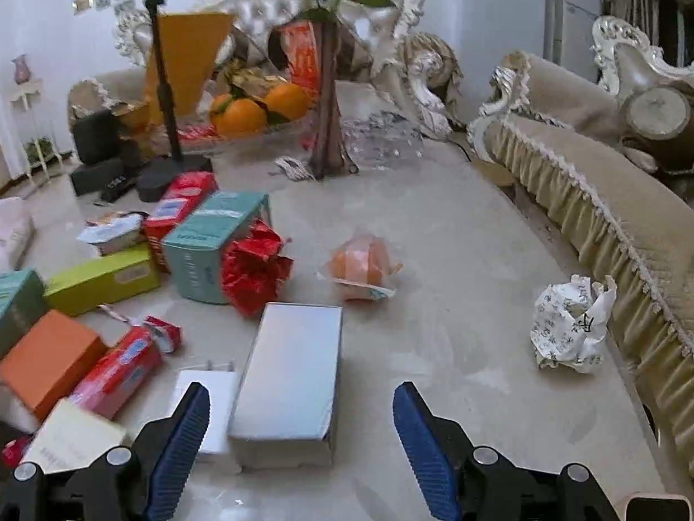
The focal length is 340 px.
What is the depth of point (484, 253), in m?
0.271
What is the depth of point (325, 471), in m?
0.148
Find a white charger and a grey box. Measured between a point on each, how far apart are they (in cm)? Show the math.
White charger: pixel (221, 403), depth ≈ 14.9 cm
Grey box: pixel (289, 379), depth ≈ 14.1 cm
Gap across the image ≈ 3.4 cm
Depth gap = 14.9 − 14.1 = 0.8 cm
Distance = √(gap across the image² + depth gap²) = √(3.4² + 0.8²) = 3.5 cm
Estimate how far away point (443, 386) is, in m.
0.178
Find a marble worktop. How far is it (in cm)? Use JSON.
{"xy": [437, 278], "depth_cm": 24.8}
